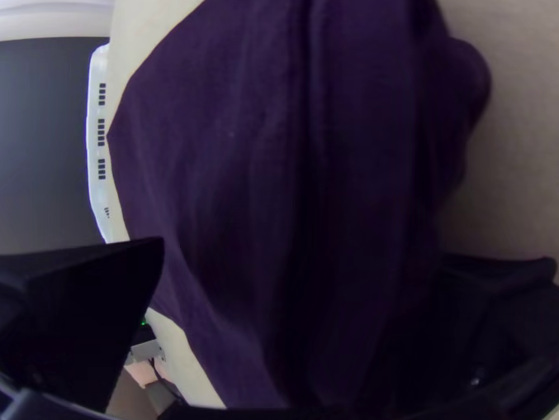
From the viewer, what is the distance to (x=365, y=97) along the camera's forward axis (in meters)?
0.066

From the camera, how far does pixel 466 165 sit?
67 mm

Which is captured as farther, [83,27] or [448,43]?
[83,27]

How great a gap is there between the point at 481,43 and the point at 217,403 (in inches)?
16.15

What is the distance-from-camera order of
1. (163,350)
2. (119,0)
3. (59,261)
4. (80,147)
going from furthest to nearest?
(80,147), (163,350), (119,0), (59,261)

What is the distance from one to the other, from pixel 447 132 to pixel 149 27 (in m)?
0.294

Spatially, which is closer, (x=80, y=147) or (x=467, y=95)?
(x=467, y=95)

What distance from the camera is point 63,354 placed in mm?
46

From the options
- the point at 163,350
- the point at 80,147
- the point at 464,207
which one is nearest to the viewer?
the point at 464,207

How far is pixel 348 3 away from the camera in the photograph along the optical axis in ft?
0.204

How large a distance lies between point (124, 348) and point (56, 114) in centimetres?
147.1

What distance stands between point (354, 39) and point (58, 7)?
41.03 inches

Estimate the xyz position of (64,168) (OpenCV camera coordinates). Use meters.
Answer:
(-1.076, -0.175, 1.118)

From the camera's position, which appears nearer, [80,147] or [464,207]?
[464,207]

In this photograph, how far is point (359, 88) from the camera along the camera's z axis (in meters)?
0.067

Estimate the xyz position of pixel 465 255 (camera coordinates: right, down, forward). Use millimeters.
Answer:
(59, 16, 75)

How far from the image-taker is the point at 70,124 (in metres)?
1.075

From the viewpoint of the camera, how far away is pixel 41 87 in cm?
89.8

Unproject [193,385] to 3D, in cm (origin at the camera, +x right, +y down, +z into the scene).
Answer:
(-12.4, 27.6, 36.2)

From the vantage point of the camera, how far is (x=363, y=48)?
0.064 m

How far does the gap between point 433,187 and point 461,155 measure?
1.3cm

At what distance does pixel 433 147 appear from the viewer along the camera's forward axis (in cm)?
6.4
